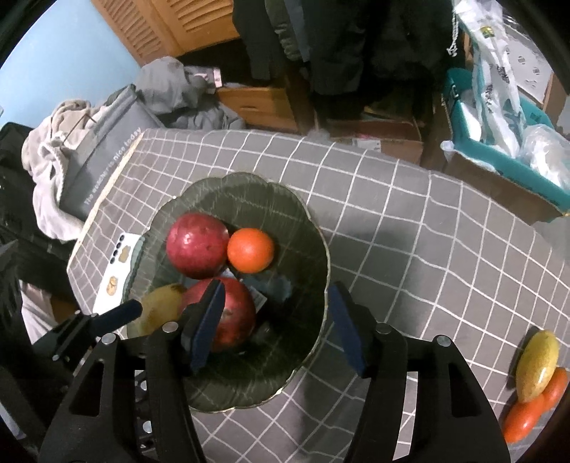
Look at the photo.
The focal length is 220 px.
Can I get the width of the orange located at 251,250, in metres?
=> 0.047 metres
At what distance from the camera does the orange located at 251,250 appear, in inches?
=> 7.8 inches
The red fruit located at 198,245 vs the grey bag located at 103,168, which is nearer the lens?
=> The red fruit
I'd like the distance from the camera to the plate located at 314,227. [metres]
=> 0.173 metres
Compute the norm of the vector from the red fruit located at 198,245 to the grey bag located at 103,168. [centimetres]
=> 41.6 centimetres
